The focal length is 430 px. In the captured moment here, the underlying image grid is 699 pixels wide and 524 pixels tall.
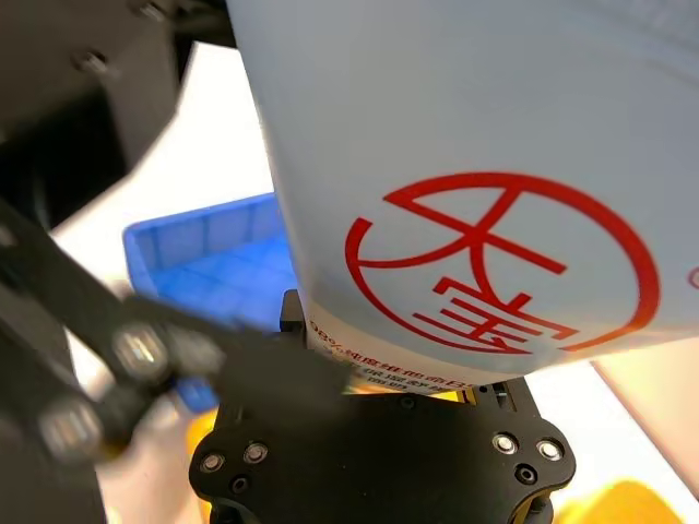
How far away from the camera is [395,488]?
100 millimetres

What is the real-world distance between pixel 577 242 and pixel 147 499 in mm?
365

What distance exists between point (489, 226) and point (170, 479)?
1.161ft

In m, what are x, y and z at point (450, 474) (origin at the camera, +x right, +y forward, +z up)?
(0.024, 0.103, -0.051)

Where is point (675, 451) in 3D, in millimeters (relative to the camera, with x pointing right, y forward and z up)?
(326, 428, -192)

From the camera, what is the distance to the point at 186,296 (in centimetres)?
41.9

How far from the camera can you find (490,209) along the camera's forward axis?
0.064 metres

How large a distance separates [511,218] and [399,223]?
1.8 cm

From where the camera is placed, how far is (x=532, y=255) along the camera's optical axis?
68 mm

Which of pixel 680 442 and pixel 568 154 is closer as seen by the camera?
pixel 568 154

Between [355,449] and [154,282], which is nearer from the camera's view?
[355,449]

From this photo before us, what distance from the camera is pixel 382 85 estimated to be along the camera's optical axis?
0.057 metres

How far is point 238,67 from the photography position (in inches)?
25.72

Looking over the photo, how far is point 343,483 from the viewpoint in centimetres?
10.0

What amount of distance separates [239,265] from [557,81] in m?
0.428

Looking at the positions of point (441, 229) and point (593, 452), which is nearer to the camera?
point (441, 229)

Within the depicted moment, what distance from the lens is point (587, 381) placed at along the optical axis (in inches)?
17.92
